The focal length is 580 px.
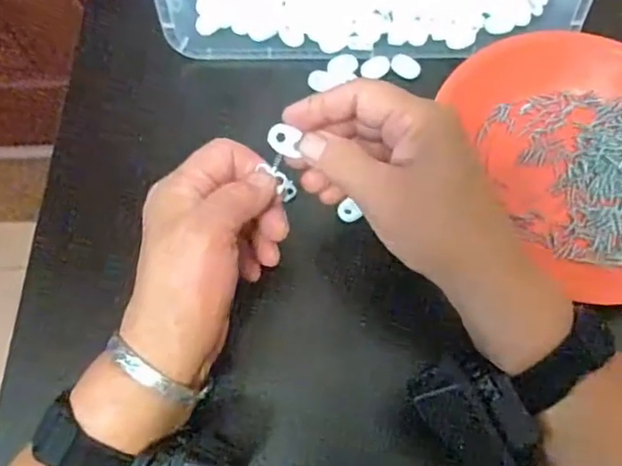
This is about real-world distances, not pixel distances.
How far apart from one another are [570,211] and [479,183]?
0.13 metres

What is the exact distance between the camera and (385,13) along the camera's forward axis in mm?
430

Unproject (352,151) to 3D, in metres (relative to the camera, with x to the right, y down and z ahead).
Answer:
(0.021, -0.040, 0.281)

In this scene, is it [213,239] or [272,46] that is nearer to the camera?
[213,239]

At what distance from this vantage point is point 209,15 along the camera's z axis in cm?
43.2

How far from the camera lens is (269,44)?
429 mm

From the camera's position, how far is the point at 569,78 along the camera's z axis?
40.3cm

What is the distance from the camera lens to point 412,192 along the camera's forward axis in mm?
280

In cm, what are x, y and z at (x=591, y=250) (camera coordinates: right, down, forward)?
(18.0, 1.1, 36.1)

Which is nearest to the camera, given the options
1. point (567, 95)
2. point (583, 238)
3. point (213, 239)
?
point (213, 239)

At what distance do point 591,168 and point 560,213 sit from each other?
0.04 m

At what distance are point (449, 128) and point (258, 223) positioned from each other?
118 mm

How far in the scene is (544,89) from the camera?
40.5 cm

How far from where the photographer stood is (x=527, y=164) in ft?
1.28

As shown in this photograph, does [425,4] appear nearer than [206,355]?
No

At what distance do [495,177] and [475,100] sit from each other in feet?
0.19

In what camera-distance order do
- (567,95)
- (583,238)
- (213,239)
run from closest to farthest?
(213,239)
(583,238)
(567,95)

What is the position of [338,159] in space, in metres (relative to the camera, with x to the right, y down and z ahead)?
(0.014, -0.037, 0.284)

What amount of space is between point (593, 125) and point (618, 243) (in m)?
0.09

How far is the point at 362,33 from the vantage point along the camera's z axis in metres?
0.42

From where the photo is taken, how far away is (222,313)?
0.937 feet

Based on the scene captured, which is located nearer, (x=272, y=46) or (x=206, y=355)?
(x=206, y=355)

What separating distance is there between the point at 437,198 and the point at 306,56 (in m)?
0.20
